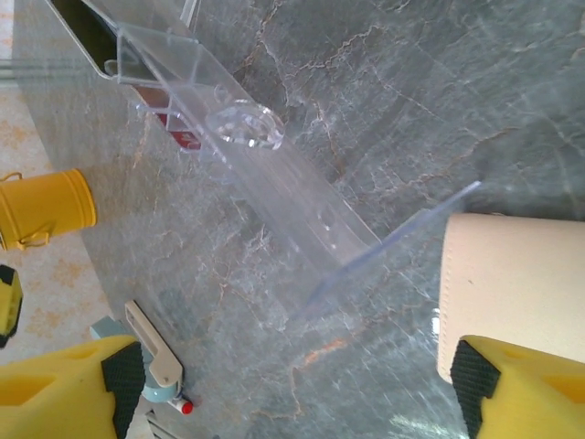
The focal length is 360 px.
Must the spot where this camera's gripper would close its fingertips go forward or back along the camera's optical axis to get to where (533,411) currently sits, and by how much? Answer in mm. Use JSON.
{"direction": "back", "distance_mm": 33}

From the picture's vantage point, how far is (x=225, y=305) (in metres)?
0.327

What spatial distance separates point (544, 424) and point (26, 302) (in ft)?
2.514

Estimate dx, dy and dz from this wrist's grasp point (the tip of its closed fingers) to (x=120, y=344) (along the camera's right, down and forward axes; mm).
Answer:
(-41, -6, -11)

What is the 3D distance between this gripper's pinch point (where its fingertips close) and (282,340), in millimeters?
194

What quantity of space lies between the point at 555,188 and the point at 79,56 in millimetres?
463

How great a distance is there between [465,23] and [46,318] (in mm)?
753

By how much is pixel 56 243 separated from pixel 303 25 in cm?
67.4

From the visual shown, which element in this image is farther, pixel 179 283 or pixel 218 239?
pixel 179 283

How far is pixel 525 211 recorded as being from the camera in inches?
5.25

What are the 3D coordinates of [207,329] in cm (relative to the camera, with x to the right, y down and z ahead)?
(-9.2, 11.8, 37.1)

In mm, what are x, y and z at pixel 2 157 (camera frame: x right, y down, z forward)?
(-539, -108, 649)

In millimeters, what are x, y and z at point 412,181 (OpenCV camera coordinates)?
(53, -16, 162)

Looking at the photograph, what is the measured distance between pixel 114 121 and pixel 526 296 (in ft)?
1.307

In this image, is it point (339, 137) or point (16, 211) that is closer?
point (339, 137)

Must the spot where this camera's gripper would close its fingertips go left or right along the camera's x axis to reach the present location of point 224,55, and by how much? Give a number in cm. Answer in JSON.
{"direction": "left", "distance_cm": 4.6}

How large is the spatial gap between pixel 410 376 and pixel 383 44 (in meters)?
0.170

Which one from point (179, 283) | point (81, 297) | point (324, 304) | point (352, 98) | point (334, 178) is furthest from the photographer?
point (81, 297)

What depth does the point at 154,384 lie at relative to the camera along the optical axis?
43.7cm

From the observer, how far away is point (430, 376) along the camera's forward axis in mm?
187

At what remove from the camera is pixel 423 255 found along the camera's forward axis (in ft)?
0.555

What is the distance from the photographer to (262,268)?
26.7 centimetres

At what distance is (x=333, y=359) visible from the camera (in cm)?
24.0

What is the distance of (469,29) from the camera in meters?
0.128

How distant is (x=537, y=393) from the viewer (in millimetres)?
62

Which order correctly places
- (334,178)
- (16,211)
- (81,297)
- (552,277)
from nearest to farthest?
(552,277) < (334,178) < (16,211) < (81,297)

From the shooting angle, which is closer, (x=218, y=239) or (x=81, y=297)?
(x=218, y=239)
